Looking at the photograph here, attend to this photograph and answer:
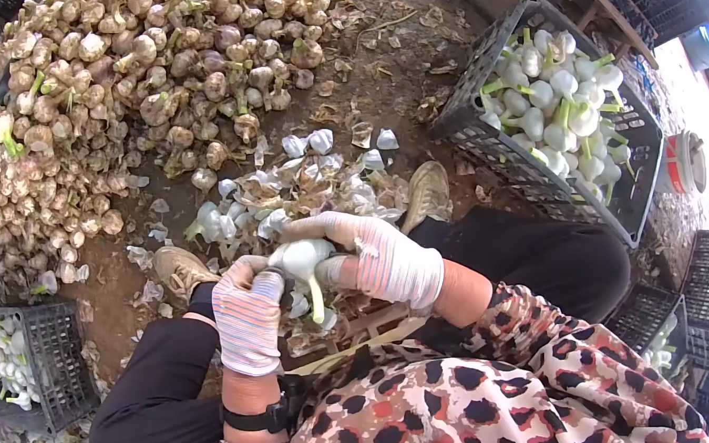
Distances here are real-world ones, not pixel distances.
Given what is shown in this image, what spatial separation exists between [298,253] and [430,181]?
0.443 meters

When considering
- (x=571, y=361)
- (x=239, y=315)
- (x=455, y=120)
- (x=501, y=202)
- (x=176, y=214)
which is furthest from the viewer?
(x=501, y=202)

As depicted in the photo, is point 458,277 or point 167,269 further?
point 167,269

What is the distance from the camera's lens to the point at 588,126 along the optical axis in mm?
488

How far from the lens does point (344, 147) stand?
70.6cm

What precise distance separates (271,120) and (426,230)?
16.17 inches

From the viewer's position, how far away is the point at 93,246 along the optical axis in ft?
2.073

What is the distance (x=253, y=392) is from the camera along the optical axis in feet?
0.950

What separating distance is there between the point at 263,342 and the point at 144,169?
0.601m

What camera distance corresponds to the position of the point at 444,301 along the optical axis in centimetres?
30.6

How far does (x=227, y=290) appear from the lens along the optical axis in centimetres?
29.9

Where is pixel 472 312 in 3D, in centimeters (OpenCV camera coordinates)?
(12.1, 9.1, 30.5)

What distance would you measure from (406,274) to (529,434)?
0.182 meters

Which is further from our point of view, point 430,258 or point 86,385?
point 86,385

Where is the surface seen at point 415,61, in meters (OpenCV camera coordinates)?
(0.152, -0.391, 0.709)

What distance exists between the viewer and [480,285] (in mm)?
313

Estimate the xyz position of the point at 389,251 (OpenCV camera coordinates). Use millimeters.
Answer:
(33, 28, 296)

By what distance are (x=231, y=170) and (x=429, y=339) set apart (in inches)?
20.91

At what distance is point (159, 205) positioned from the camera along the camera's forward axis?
0.666m

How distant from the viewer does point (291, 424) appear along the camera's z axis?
0.326 metres

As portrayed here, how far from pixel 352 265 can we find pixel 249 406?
0.186 m

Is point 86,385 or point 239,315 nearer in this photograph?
point 239,315

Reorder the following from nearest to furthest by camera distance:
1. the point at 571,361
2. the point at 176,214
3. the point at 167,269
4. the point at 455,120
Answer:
1. the point at 571,361
2. the point at 455,120
3. the point at 167,269
4. the point at 176,214
